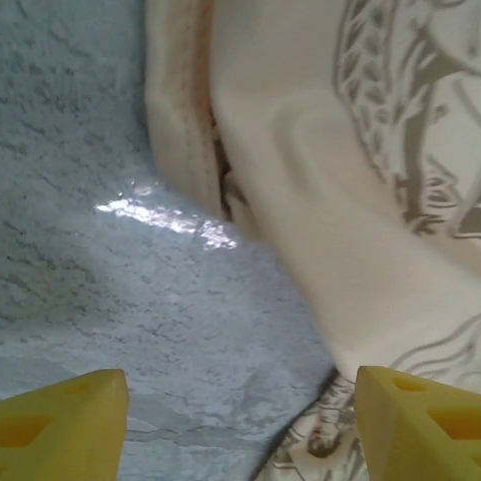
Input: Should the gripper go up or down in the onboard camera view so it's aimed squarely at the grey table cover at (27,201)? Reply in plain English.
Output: To aim directly at the grey table cover at (27,201), the end effector must shift, in its own camera frame, up.
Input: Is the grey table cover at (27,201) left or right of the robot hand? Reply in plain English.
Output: To center on the grey table cover at (27,201), the arm must translate left.
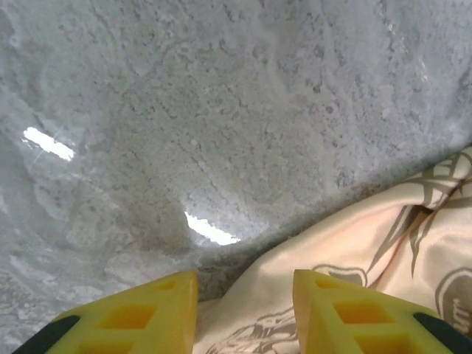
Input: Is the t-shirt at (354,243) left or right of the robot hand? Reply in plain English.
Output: To center on the t-shirt at (354,243), the arm must translate right.
